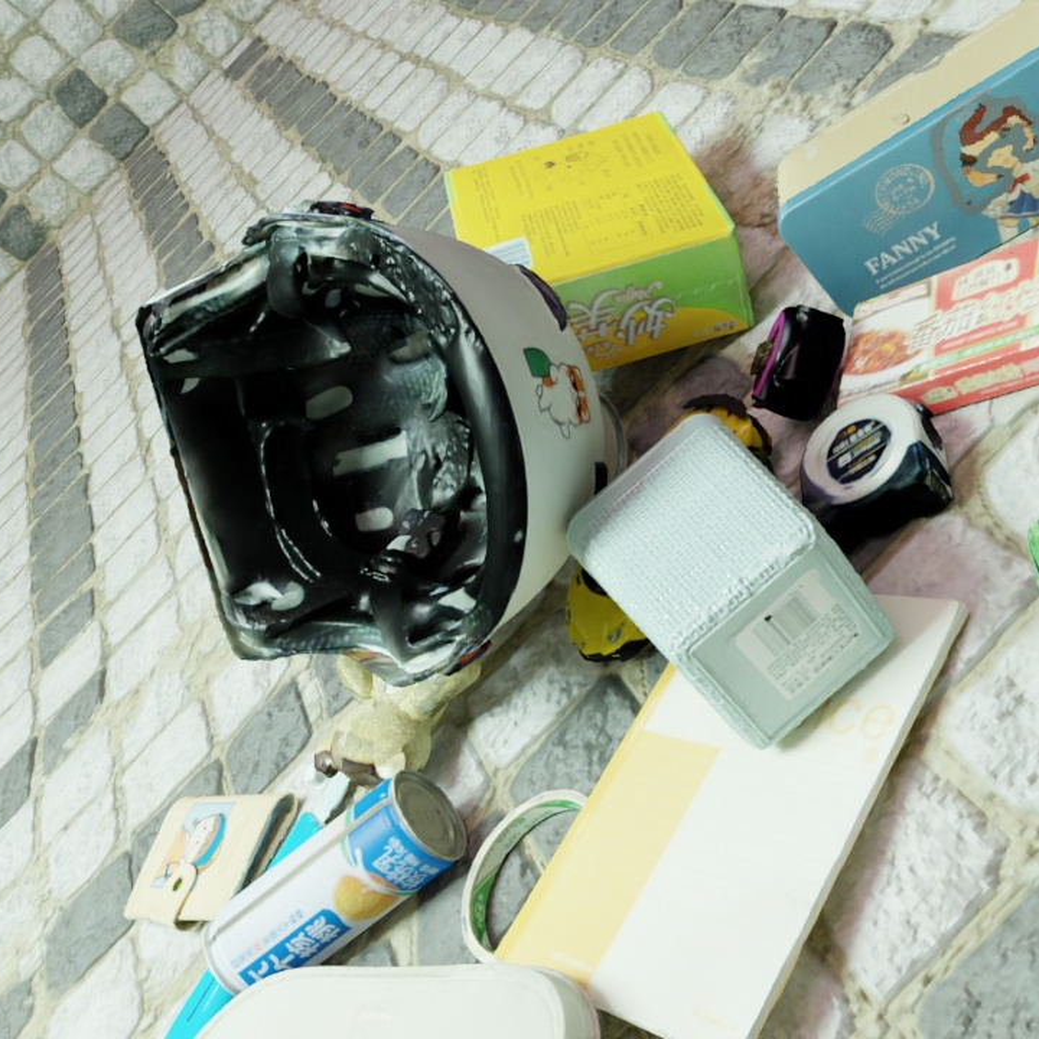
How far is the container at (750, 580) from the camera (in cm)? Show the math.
Edges: (627, 469), (835, 694)
Actual size: about 13.1 cm
Size in the image = sqrt((835 - 627)^2 + (694 - 469)^2) = 306 px
Focal length: about 1320 px
Distance from the camera = focal length * actual size / size in the image = 1320 * 13.1 / 306 = 56.5 cm
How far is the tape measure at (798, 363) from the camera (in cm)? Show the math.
Edges: (817, 308), (780, 416)
Actual size: about 5.8 cm
Size in the image = sqrt((817 - 780)^2 + (416 - 308)^2) = 114 px
Distance from the camera = focal length * actual size / size in the image = 1320 * 5.8 / 114 = 67.2 cm
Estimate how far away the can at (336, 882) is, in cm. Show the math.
Edges: (213, 975), (449, 797)
Actual size: about 14.8 cm
Size in the image = sqrt((449 - 213)^2 + (975 - 797)^2) = 296 px
Distance from the camera = focal length * actual size / size in the image = 1320 * 14.8 / 296 = 66.0 cm
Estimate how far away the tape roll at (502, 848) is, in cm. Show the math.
Edges: (571, 790), (476, 960)
Actual size: about 8.9 cm
Size in the image = sqrt((571 - 476)^2 + (960 - 790)^2) = 195 px
Distance from the camera = focal length * actual size / size in the image = 1320 * 8.9 / 195 = 60.2 cm
